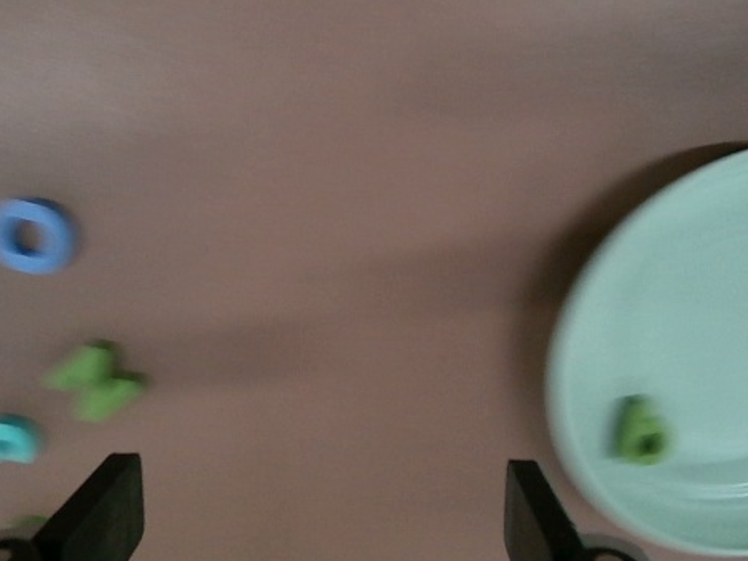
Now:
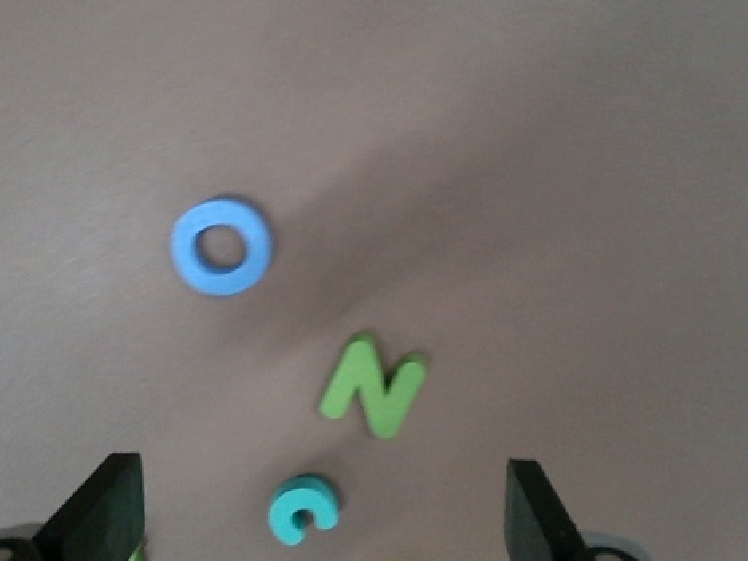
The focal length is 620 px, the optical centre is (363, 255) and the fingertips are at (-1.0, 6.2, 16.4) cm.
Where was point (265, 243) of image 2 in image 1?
[65, 250]
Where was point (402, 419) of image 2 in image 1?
[110, 415]
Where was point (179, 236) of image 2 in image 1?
out of view
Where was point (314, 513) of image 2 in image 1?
[10, 447]
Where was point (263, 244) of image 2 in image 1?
[63, 251]
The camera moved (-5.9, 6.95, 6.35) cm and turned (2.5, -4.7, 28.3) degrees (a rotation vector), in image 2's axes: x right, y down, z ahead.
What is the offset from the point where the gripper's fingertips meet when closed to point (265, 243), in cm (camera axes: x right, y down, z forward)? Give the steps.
In image 1: (65, 250)
Lens distortion: small
Corrected for the turn = (65, 250) rotated by (-2.5, 4.7, -28.3) degrees = (160, 402)
Shift in y = 402 − 243 = 159 px
Pixels from centre = 402 − 255 = 147 px
Depth = (focal length × move down − pixels from centre × move ahead) ÷ shift = (620 × 6.95 − 147 × 6.35) ÷ 159 = (4309 − 933.45) ÷ 159 = 3375.55 ÷ 159 = 21.2 cm
Right of the camera = (x − centre x) × depth ÷ focal length = (265 − 363) × 21.2 ÷ 620 = -3.4 cm
Down from the camera = (y − centre y) × depth ÷ focal length = (243 − 255) × 21.2 ÷ 620 = -0.4 cm
From the fingertips = (right, down, depth) − fingertips = (-3.4, -0.4, 21.2) − (-1.0, 6.2, 16.4) = (-2.4, -6.6, 4.8) cm
Would closing now pinch that exact spot? no
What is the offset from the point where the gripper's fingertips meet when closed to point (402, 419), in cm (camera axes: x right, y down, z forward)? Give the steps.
In image 1: (110, 415)
Lens distortion: small
Corrected for the turn = (110, 415) rotated by (-2.5, 4.7, -28.3) degrees = (272, 528)
Shift in x = 272 − 402 = -130 px
Pixels from centre = 272 − 363 = -91 px
Depth = (focal length × move right − pixels from centre × move ahead) ÷ shift = (620 × (-5.9) − (-91) × 6.35) ÷ (-130) = (-3658 − (-577.85)) ÷ (-130) = -3080.15 ÷ (-130) = 23.7 cm
Right of the camera = (x − centre x) × depth ÷ focal length = (402 − 363) × 23.7 ÷ 620 = 1.5 cm
Down from the camera = (y − centre y) × depth ÷ focal length = (419 − 255) × 23.7 ÷ 620 = 6.3 cm
From the fingertips = (right, down, depth) − fingertips = (1.5, 6.3, 23.7) − (-1.0, 6.2, 16.4) = (2.5, 0.1, 7.3) cm
Would closing now pinch that exact spot? no
